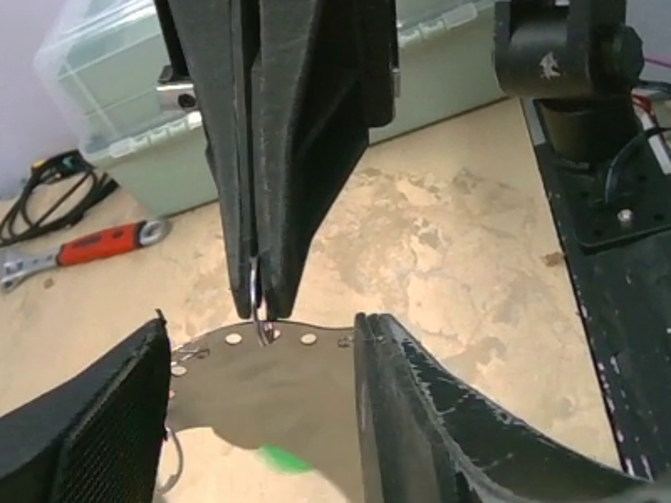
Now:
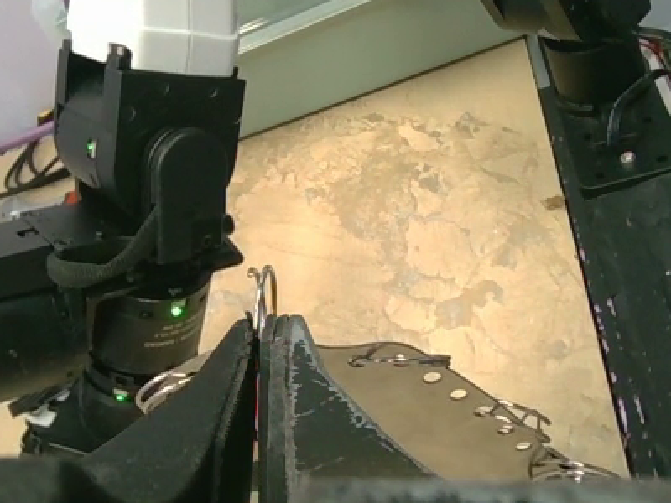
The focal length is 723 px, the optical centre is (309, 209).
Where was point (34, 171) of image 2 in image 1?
[28, 222]
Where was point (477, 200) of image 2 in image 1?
[477, 256]
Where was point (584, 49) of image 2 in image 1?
[579, 109]
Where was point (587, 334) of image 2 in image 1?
[592, 392]
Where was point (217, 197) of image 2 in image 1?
moved
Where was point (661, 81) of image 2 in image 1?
[654, 140]
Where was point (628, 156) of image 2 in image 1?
[625, 214]
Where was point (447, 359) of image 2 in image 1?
hidden
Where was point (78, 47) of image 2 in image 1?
moved
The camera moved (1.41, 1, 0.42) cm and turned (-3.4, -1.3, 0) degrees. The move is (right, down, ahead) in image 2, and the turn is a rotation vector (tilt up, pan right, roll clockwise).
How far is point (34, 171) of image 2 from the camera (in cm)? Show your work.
Same point in image 1: (28, 222)
Lens distortion: small
With the camera's turn undone = (28, 222) rotated by (3.4, 1.3, 0) degrees = (47, 179)
Disparity in x = 47 - 34 = 13 px
Pixels from centre = 47 - 309 = -262 px
Depth = (focal length * move right - pixels from centre * move ahead) / disparity = (723 * 1.41 - (-262) * 0.42) / 13 = (1019.43 - (-110.04)) / 13 = 1129.47 / 13 = 86.9 cm
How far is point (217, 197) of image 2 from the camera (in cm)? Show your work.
Same point in image 1: it moved, so can't triangulate
Estimated depth ~ 29.6 cm
